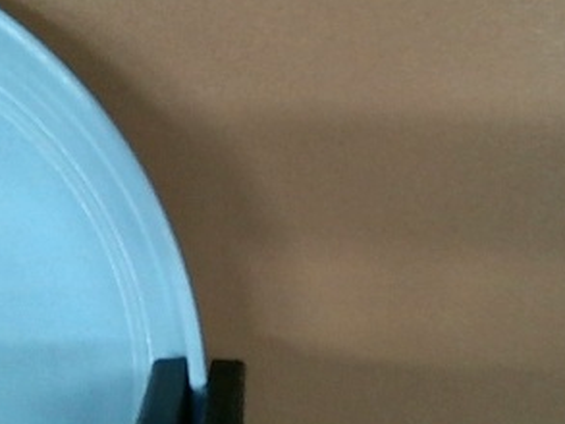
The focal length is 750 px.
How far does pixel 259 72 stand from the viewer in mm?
168

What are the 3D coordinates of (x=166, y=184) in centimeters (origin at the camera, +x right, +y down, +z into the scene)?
(-2.7, -0.7, 17.2)

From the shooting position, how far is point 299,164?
0.173 metres

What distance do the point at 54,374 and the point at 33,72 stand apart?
71 mm

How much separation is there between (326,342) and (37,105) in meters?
0.087

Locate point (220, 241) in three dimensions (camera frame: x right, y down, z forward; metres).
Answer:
(-0.015, 0.007, 0.176)

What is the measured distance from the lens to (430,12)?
16.7cm

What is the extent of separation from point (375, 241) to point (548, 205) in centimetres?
4.2

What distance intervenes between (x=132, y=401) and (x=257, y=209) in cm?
5.2

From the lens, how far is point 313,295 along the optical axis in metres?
0.180

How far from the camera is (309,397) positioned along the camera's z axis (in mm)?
185

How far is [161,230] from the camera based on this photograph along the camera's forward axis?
155 millimetres

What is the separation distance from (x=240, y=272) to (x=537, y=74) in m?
0.083

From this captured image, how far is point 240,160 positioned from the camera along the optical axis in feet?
0.565

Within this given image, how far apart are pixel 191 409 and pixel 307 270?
4.4cm

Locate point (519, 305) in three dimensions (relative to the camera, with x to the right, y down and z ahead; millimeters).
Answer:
(56, 22, 183)

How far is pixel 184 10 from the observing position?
16.4cm

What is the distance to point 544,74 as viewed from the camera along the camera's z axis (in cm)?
17.2
